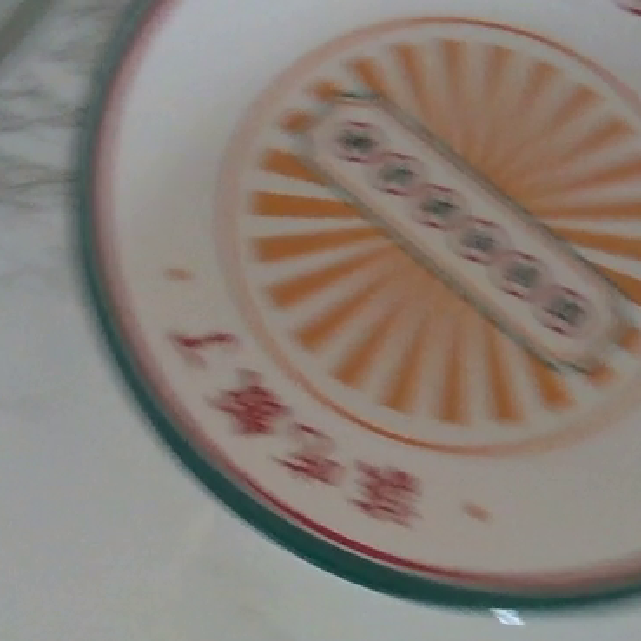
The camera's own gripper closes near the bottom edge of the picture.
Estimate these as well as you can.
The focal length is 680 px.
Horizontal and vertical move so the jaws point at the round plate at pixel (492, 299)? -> 40 mm to the right, 13 mm up
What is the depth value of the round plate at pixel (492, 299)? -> Approx. 172 mm
